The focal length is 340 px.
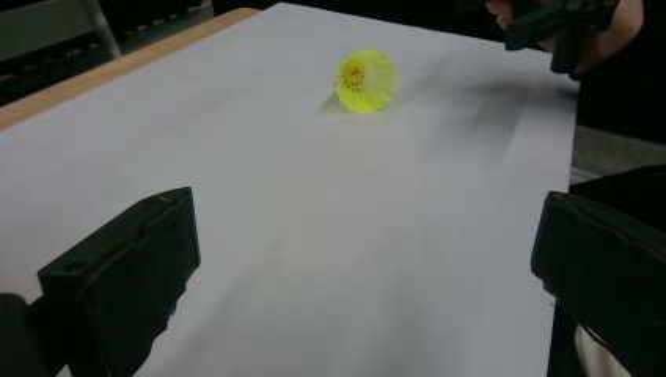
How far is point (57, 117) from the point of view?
0.350 metres

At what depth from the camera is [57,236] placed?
24.1cm

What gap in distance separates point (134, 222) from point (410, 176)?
247 millimetres

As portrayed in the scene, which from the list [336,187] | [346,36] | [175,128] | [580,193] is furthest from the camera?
[346,36]

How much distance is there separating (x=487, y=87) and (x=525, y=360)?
1.063ft

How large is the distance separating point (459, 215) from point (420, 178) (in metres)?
0.048

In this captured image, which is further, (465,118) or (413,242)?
(465,118)

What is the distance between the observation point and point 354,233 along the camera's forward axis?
248 millimetres

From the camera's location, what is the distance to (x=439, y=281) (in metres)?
0.221

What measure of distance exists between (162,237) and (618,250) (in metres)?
0.093

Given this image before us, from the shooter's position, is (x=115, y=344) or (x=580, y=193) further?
(x=580, y=193)

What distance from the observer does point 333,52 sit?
18.80 inches

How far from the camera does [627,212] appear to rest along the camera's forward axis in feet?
1.100

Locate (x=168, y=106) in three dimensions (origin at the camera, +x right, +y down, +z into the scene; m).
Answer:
(-0.177, -0.089, 0.369)

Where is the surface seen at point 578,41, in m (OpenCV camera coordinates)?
(0.237, -0.140, 0.322)

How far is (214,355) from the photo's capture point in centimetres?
18.5

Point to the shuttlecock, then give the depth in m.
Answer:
[365, 80], 0.356 m

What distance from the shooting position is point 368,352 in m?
0.188
